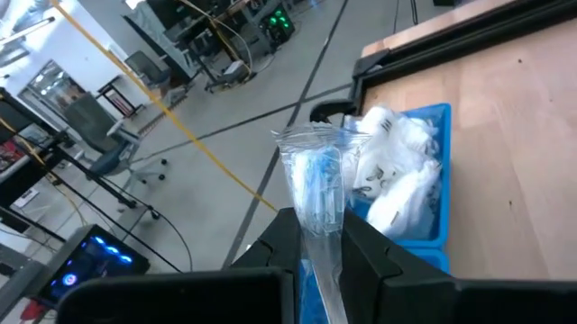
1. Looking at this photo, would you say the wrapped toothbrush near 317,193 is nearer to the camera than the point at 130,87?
Yep
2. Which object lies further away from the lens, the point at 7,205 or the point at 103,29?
I'd go with the point at 103,29.
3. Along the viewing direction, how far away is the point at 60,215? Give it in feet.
Maybe 10.9 ft.
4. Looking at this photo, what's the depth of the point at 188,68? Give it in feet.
Somewhere near 17.1 ft.
